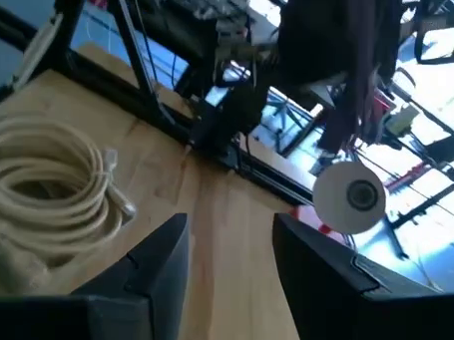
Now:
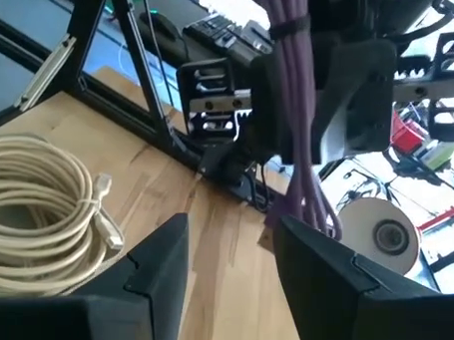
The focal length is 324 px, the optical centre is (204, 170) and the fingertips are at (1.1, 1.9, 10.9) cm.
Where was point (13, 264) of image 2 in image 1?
[45, 231]
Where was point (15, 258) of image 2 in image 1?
[45, 226]
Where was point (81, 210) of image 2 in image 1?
[96, 182]
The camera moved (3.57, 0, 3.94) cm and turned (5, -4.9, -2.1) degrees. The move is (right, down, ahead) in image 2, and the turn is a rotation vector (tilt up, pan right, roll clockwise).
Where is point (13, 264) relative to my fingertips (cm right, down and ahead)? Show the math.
Same point in image 1: (45, 231)
Lens distortion: small
With the camera's turn undone = (45, 231) rotated by (-5, 4.9, 2.1) degrees = (73, 253)
Parallax in x = 73 − 13 = 60 px
Pixels from centre = 73 − 204 = -131 px
Depth = (focal length × move right − pixels from centre × move ahead) ÷ parallax = (324 × 3.57 − (-131) × 3.94) ÷ 60 = (1156.68 − (-516.14)) ÷ 60 = 1672.82 ÷ 60 = 27.9 cm
Right of the camera ≈ -16.7 cm
Down from the camera ≈ 8.3 cm
From the fingertips = (right, down, depth) − fingertips = (-16.7, 8.3, 27.9) − (1.1, 1.9, 10.9) = (-17.8, 6.4, 17.0) cm
Would closing now pinch that exact spot? no
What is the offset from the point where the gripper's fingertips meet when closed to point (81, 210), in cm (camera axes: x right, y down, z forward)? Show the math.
Same point in image 1: (96, 182)
Lens distortion: small
With the camera's turn undone = (96, 182) rotated by (-5, 4.9, 2.1) degrees = (125, 206)
Parallax in x = 125 − 81 = 44 px
Pixels from centre = 125 − 204 = -79 px
Depth = (focal length × move right − pixels from centre × move ahead) ÷ parallax = (324 × 3.57 − (-79) × 3.94) ÷ 44 = (1156.68 − (-311.26)) ÷ 44 = 1467.94 ÷ 44 = 33.4 cm
Right of the camera = (x − centre x) × depth ÷ focal length = (81 − 204) × 33.4 ÷ 324 = -12.7 cm
Down from the camera = (y − centre y) × depth ÷ focal length = (210 − 170) × 33.4 ÷ 324 = 4.1 cm
From the fingertips = (right, down, depth) − fingertips = (-12.7, 4.1, 33.4) − (1.1, 1.9, 10.9) = (-13.8, 2.2, 22.5) cm
Would closing now pinch that exact spot? no
